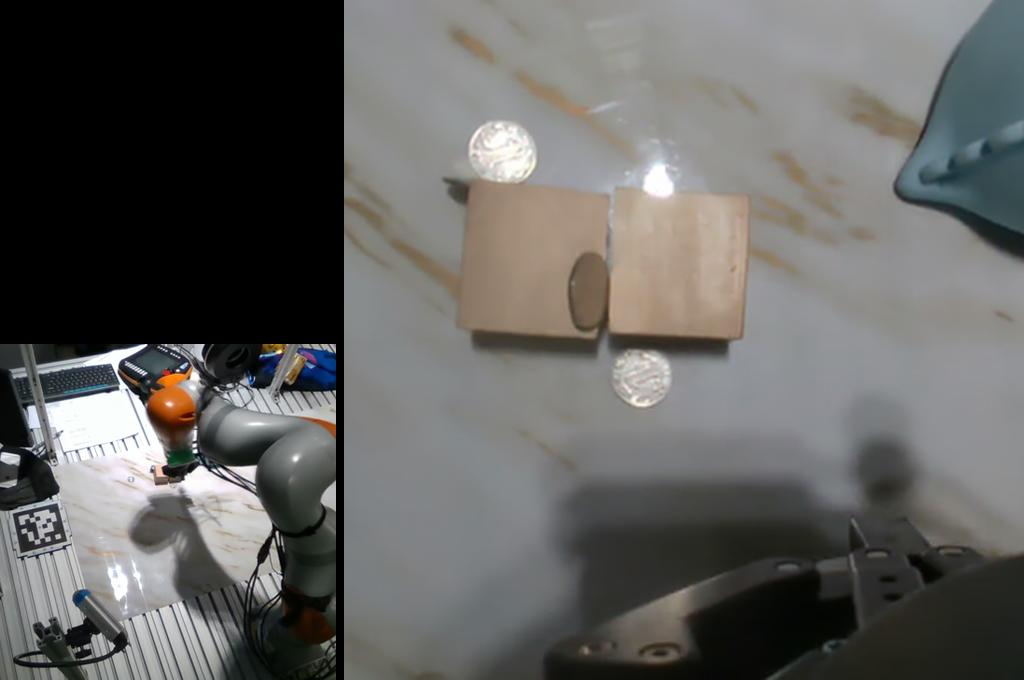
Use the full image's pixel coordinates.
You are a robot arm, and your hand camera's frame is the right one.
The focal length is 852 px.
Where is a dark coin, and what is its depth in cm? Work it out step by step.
Location: (586, 293)
Edge pixels: (588, 254), (588, 329)
Size in the image = 329 - 254 = 75 px
Real size ≈ 2.5 cm
Distance from the camera = focal length · real size / size in the image = 852 · 2.5 / 75 = 28.4 cm
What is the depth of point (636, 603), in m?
0.34
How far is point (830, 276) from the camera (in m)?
0.35
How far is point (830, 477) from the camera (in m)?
0.35
